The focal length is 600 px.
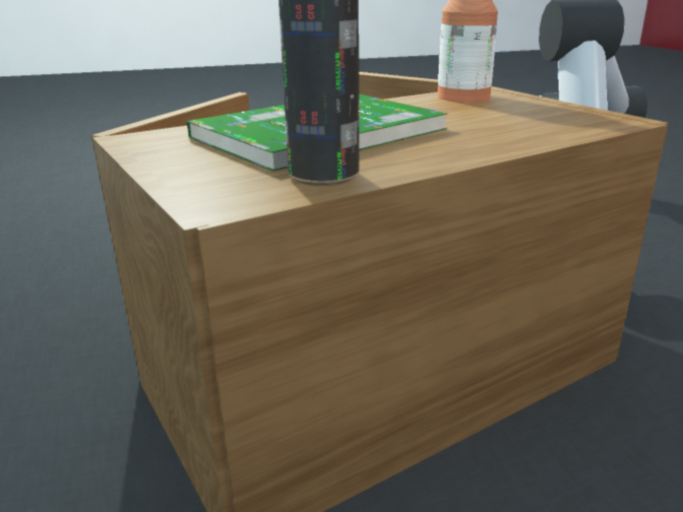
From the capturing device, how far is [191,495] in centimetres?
53.9

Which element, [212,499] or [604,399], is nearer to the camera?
[212,499]

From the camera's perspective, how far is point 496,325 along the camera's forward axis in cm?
55.5

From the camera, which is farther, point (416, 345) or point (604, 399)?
point (604, 399)

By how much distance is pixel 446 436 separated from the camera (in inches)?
22.70

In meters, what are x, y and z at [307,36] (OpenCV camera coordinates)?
(-0.022, -0.141, 0.384)

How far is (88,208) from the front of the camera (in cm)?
119.1

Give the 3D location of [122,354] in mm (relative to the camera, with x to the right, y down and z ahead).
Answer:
(-266, 119, 740)

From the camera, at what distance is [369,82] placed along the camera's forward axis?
0.89m

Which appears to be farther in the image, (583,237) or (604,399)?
(604,399)

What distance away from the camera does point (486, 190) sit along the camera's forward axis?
0.48m

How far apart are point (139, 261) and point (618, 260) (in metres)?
0.48

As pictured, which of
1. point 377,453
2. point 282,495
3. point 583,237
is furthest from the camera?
point 583,237

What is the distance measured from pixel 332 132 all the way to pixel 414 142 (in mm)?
143

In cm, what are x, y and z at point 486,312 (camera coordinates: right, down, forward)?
(13.1, 5.1, 53.9)

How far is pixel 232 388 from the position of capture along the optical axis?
0.42 metres

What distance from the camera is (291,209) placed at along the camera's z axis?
39.1 centimetres

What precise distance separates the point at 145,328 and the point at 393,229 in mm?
267

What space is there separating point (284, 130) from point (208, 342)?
0.677 feet

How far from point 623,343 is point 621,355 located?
1.05 inches

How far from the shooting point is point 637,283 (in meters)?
0.88

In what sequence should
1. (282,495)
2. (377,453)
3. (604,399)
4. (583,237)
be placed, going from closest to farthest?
(282,495), (377,453), (583,237), (604,399)

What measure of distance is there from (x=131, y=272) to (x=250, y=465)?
21.5 centimetres
